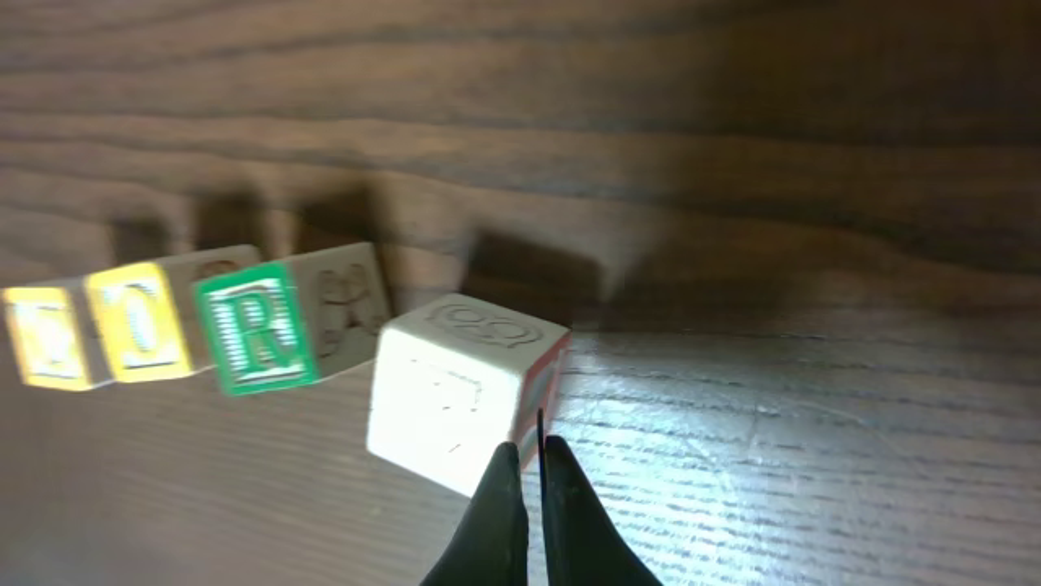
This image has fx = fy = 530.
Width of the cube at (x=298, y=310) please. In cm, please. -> 2.7 cm, roughly.
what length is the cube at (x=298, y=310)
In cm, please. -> I'd say 4.1 cm.
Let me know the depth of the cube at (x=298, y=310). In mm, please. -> 111 mm from the camera.
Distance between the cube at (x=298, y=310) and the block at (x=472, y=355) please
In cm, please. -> It's about 4.1 cm.
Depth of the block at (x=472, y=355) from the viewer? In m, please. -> 0.098 m.
